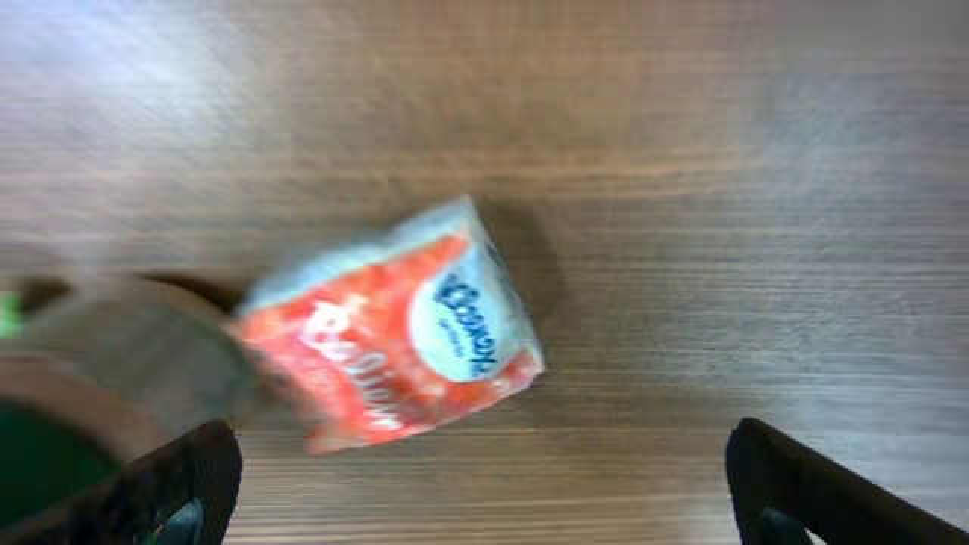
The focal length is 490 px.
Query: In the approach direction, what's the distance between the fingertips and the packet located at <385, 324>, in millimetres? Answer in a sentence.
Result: The approach depth from the fingertips to the packet located at <385, 324> is about 35 millimetres.
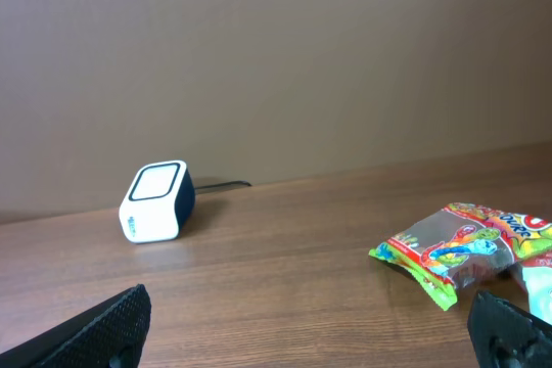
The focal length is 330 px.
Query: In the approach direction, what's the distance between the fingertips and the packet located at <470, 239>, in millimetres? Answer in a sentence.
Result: The approach depth from the fingertips to the packet located at <470, 239> is about 189 millimetres.
